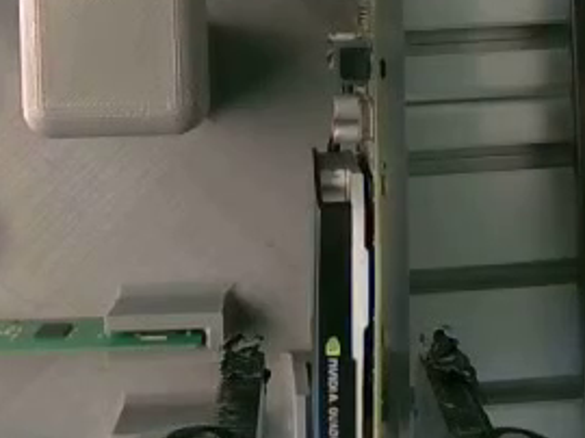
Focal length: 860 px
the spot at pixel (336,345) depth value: 0.210 m
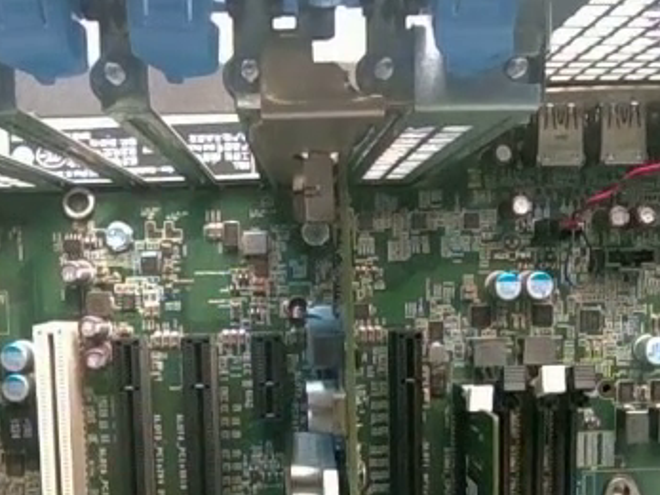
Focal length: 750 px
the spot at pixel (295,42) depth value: 0.116 m
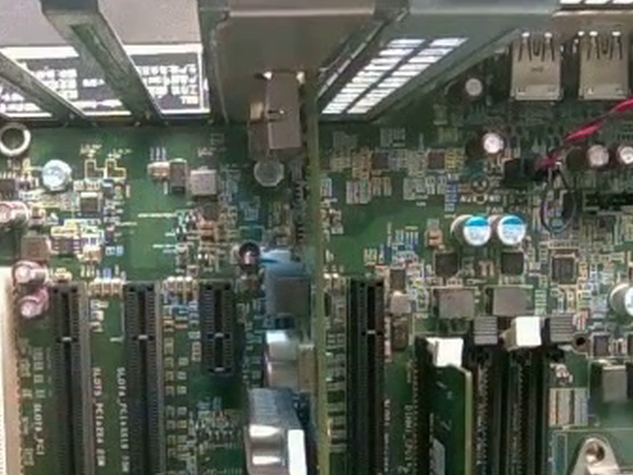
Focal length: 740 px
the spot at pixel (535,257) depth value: 0.216 m
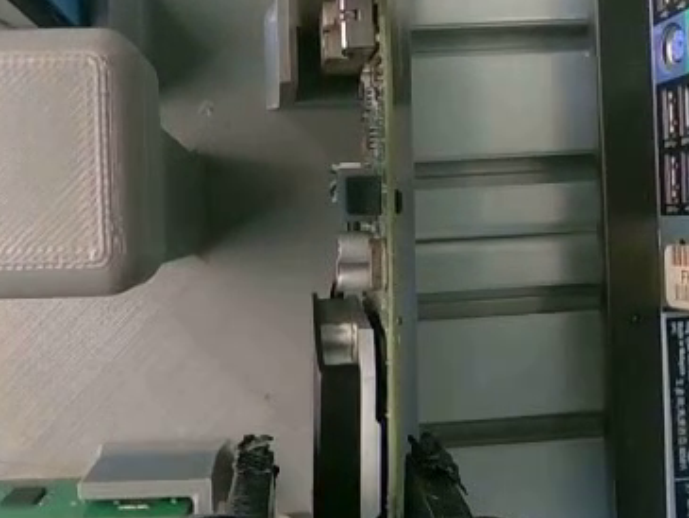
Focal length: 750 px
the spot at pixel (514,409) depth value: 0.230 m
